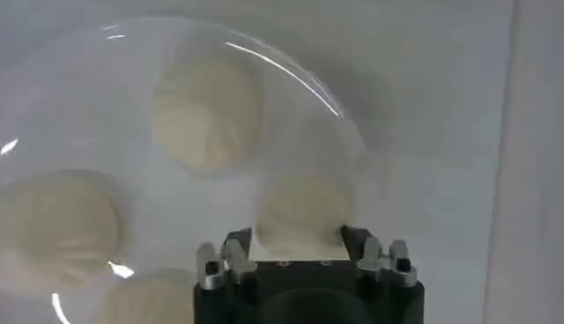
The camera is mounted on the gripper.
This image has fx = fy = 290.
> Depth reading at the spot at pixel <536, 208>?
Around 29.2 centimeters
> From this vantage point, how far off is the spot at pixel <356, 146>?
Around 24.2 centimeters
> In terms of distance to the camera, which is greater: the spot at pixel <537, 35> or the spot at pixel <176, 47>?
The spot at pixel <537, 35>
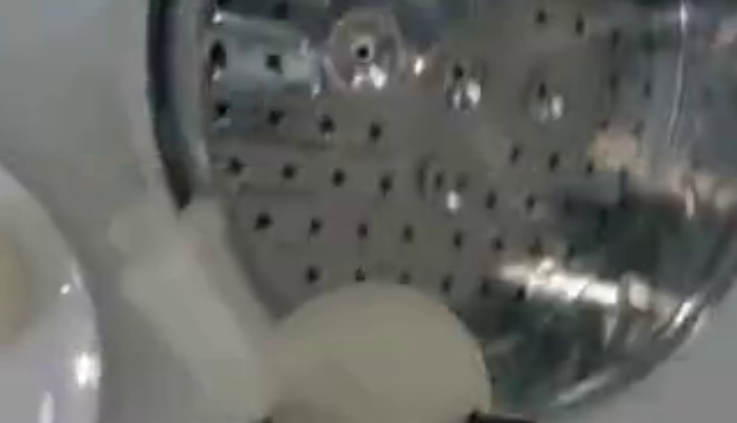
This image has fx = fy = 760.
> Depth reading at the spot at pixel <236, 86>?
Around 32.7 centimeters
> From this vantage point, how far off is the spot at pixel <49, 334>?
Around 42.6 centimeters
> In terms of distance to the camera, which is greater: the spot at pixel <645, 65> or the spot at pixel <236, 112>?
The spot at pixel <645, 65>
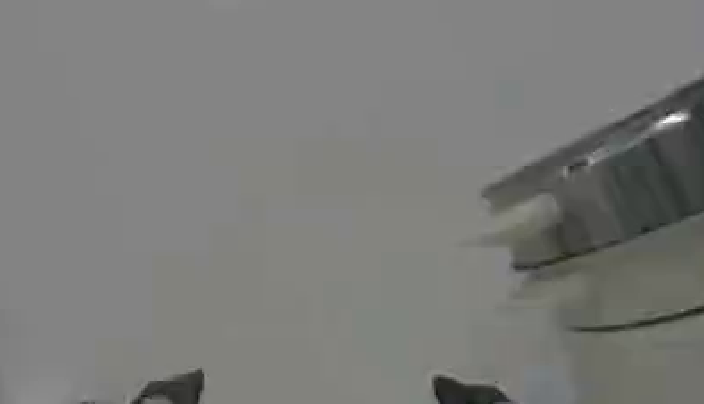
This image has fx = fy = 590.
> Depth reading at the spot at pixel <336, 338>?
Around 70.4 centimeters
> From this vantage point, how far off is the spot at pixel <435, 104>?
Around 73.7 centimeters
> In terms of distance to the camera, which is greater: the spot at pixel <195, 336> or the spot at pixel <538, 185>?
The spot at pixel <195, 336>
